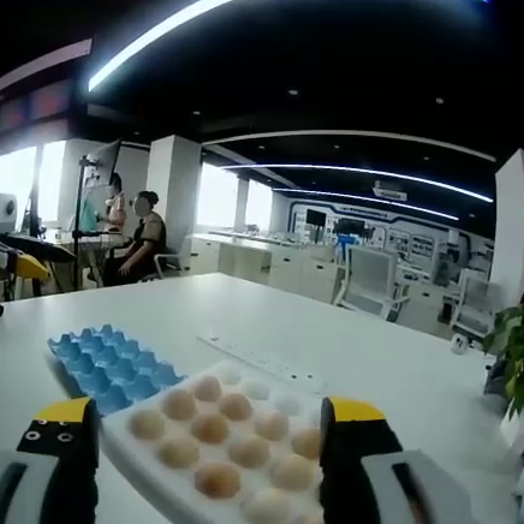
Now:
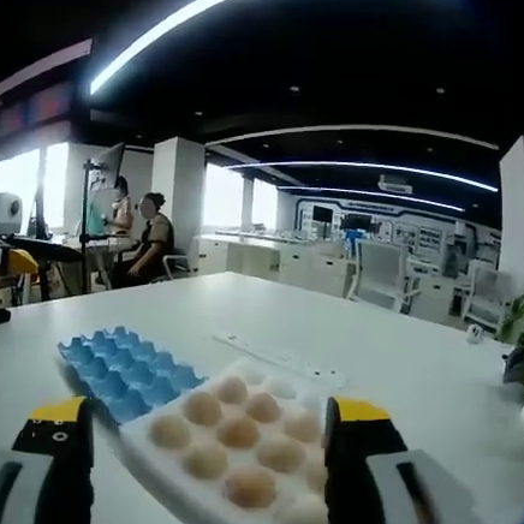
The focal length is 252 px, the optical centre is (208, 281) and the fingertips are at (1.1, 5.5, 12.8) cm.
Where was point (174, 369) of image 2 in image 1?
[156, 367]
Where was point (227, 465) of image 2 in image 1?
[198, 458]
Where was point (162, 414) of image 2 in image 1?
[142, 408]
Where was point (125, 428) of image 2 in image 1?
[107, 420]
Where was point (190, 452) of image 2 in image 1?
[164, 444]
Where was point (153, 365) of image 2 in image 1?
[136, 363]
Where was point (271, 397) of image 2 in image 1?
[244, 397]
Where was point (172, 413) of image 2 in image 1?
[150, 408]
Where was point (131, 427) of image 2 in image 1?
[112, 419]
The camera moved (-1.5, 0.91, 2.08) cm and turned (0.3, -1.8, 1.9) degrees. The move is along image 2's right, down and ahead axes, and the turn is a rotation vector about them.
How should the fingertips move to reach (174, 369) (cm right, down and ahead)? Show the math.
In image 1: (156, 367)
Lens distortion: small
With the camera's turn undone = (156, 367) rotated by (-0.3, 1.8, -1.9) degrees = (167, 370)
Shift in x = 167 − 174 = -7 px, too small to triangulate
Depth by eye ≈ 36.3 cm
Right of the camera ≈ -5.1 cm
Down from the camera ≈ 13.3 cm
Offset = (right, down, depth) − fingertips = (-5.1, 13.3, 36.3) − (1.1, 5.5, 12.8) = (-6.2, 7.8, 23.5) cm
Is that point where the fingertips would close? no
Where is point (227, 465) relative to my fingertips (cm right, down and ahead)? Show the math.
In image 1: (198, 458)
Lens distortion: too large to triangulate
Depth by eye ≈ 18.9 cm
Right of the camera ≈ 1.8 cm
Down from the camera ≈ 17.1 cm
Offset = (right, down, depth) − fingertips = (1.8, 17.1, 18.9) − (1.1, 5.5, 12.8) = (0.7, 11.6, 6.1) cm
Is that point where the fingertips would close? no
